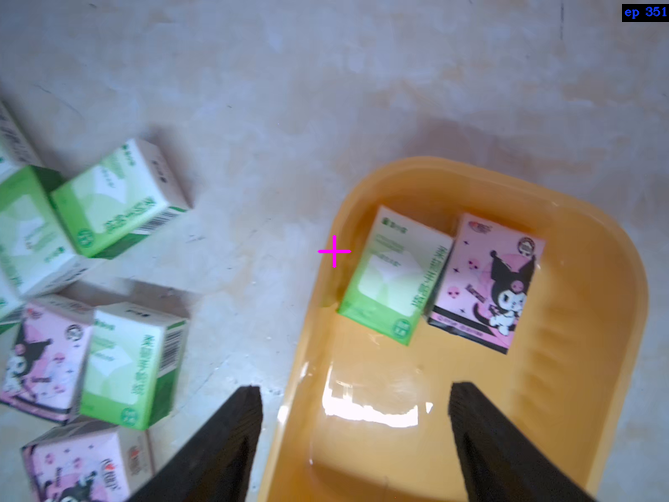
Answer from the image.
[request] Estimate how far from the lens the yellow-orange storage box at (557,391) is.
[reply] 6.8 inches
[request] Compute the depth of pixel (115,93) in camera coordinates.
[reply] 9.2 inches
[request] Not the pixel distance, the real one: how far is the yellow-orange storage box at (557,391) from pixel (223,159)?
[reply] 11.0 inches
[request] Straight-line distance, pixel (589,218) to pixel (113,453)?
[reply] 13.1 inches
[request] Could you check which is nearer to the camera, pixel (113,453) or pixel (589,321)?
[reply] pixel (589,321)
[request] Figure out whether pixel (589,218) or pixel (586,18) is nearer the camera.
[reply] pixel (589,218)
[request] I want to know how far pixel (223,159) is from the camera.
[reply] 8.9 inches
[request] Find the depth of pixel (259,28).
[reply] 8.7 inches
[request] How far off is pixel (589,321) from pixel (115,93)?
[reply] 14.7 inches
